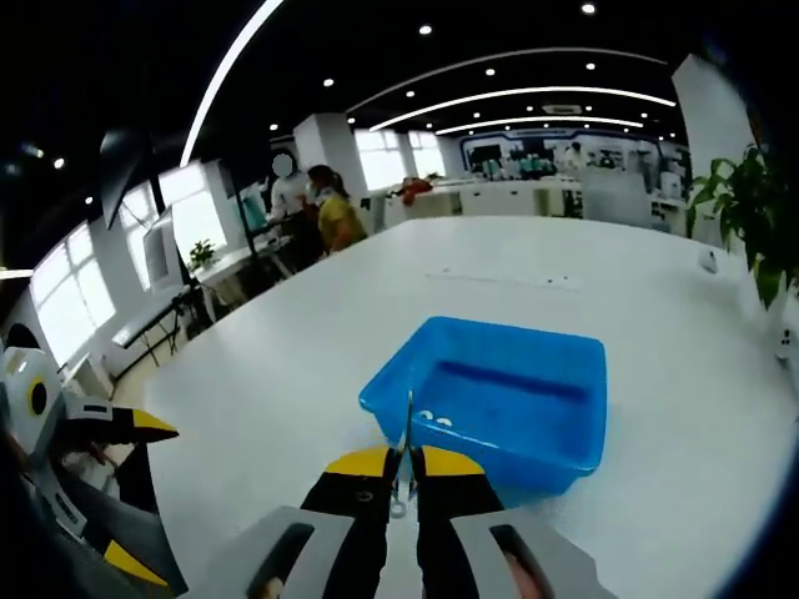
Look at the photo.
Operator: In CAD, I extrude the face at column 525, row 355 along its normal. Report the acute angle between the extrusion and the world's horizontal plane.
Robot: 8°
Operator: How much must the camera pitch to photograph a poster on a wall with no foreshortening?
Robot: 25°
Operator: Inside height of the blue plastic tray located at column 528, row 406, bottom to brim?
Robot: 5.0 cm
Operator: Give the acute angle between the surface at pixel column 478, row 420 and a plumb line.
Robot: 88°
